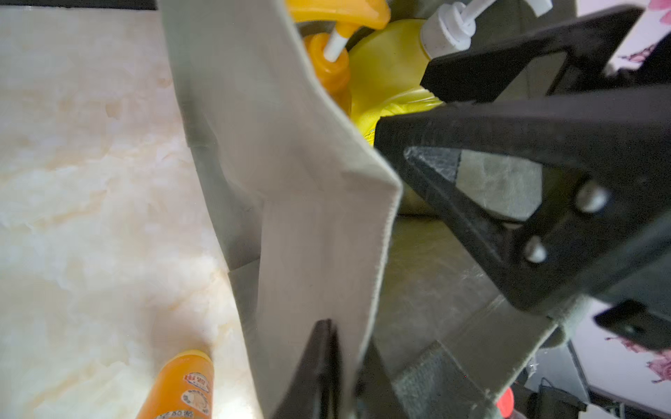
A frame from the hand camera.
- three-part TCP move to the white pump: right by 0.080m / up by 0.115m / forward by 0.141m
